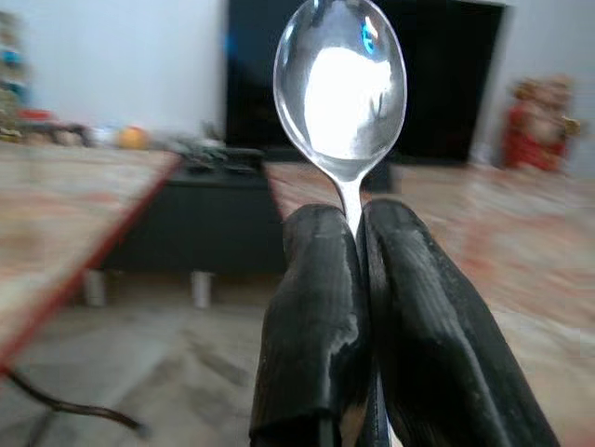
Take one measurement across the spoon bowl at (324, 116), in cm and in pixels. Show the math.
Actual size: about 4.0 cm
Endpoints: (279, 116), (404, 116)
Size in the image = 404 - 279 = 125 px
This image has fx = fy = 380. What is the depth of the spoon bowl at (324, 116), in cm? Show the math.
Depth = focal length * actual size / size in the image = 380 * 4.0 / 125 = 12.2 cm
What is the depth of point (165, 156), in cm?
88.8
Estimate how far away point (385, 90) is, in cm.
11.6
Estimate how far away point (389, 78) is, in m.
0.116
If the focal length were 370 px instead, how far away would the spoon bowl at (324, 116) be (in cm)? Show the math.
Depth = focal length * actual size / size in the image = 370 * 4.0 / 125 = 11.8 cm
